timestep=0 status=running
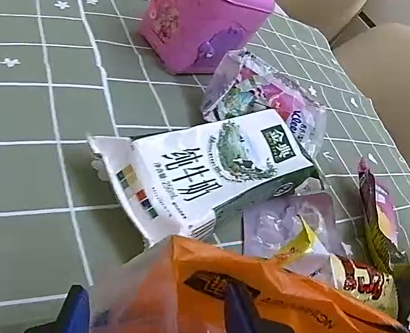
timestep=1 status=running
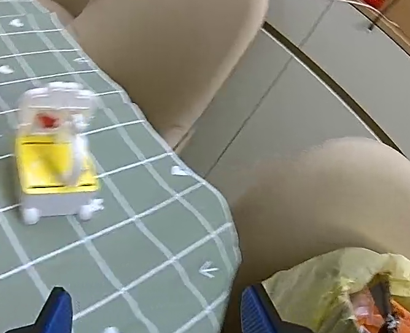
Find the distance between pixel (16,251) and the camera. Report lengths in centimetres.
23.0 centimeters.
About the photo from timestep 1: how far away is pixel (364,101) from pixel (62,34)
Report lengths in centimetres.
67.1 centimeters.
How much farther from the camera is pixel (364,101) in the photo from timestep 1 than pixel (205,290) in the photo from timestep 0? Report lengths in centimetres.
70.6 centimeters.
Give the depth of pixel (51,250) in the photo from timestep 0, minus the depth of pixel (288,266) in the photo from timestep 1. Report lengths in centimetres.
-25.1 centimeters.
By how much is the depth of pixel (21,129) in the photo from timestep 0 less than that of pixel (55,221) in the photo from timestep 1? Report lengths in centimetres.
5.7 centimeters.
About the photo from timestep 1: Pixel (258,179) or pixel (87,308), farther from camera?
Pixel (258,179).
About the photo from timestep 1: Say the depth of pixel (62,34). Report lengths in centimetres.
43.8 centimeters.
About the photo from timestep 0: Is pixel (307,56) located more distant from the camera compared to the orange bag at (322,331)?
Yep.
